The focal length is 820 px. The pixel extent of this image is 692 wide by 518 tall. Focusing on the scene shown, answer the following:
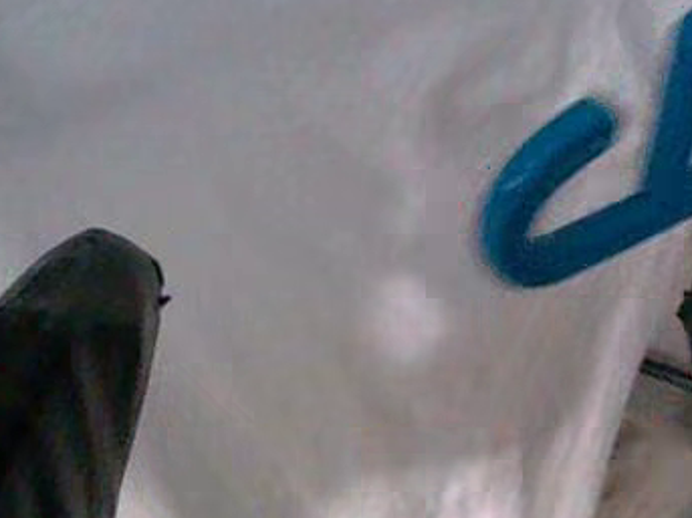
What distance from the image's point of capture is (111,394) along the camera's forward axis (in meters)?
0.083

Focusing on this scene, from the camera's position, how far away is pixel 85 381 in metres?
0.076

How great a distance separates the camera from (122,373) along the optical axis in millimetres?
85

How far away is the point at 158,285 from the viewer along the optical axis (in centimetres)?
10.0
